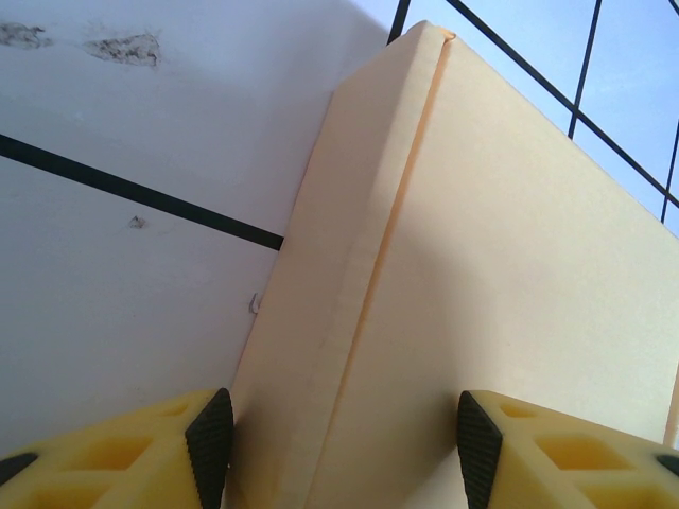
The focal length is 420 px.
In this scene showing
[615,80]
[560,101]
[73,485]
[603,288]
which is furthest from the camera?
[615,80]

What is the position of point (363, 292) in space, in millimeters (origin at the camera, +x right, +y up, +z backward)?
(5, -7, -80)

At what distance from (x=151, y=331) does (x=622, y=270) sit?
0.133 m

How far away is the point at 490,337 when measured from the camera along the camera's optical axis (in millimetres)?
98

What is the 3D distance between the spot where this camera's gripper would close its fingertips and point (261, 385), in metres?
0.019

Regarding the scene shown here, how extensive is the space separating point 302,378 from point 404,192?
4.1 centimetres

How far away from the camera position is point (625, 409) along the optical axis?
0.132 m

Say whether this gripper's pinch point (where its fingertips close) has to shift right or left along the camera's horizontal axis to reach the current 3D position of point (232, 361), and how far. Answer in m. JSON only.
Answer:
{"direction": "left", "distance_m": 0.028}

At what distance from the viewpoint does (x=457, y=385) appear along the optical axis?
0.308ft

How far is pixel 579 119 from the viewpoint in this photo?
0.187 m

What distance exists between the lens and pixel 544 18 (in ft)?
0.562

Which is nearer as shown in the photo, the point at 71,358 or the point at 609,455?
the point at 609,455

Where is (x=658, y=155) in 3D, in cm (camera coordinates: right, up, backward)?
(17.6, 5.6, -22.8)

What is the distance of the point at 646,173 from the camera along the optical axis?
0.222m

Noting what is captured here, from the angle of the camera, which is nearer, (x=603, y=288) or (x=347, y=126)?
(x=347, y=126)

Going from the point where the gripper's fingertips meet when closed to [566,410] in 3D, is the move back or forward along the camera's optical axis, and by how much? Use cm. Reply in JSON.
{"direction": "forward", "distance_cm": 2.3}

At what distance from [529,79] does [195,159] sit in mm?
138

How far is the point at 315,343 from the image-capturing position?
0.078 m

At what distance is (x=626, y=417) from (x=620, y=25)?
7.21 inches

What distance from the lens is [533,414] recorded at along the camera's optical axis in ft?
0.253

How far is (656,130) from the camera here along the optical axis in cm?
22.6

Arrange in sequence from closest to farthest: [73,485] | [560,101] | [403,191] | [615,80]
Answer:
1. [73,485]
2. [403,191]
3. [560,101]
4. [615,80]

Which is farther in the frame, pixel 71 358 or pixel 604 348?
pixel 604 348

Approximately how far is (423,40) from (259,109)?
45mm

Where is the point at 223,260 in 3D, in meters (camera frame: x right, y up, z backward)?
(-0.029, -0.001, -0.105)

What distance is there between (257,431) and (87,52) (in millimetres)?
88

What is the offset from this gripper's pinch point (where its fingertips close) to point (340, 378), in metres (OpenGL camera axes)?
(-0.001, 0.012, 0.016)
